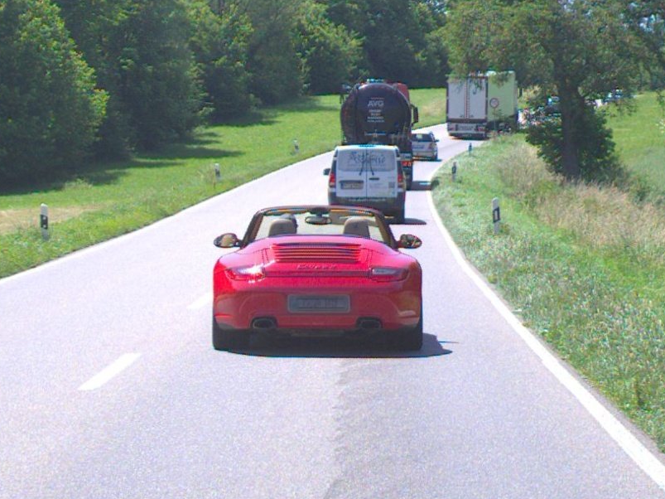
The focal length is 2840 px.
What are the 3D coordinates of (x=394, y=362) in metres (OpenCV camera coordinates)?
(0.51, 0.93, 23.36)

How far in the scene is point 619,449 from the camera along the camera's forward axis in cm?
1631

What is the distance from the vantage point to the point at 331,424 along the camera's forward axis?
17875 millimetres

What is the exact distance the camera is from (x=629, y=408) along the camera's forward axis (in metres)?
18.9

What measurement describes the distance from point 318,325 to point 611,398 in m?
3.96

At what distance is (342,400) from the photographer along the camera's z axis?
19559mm

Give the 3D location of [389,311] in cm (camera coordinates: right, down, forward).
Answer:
(47, 50, 2334)

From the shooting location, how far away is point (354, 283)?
922 inches

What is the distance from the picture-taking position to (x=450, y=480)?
1466 cm

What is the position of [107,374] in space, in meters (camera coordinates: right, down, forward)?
(-1.75, 0.96, 22.09)

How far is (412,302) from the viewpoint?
23.3 metres

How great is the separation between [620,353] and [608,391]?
2615 millimetres

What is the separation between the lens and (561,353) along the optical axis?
24645mm

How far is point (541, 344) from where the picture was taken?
25.9 metres
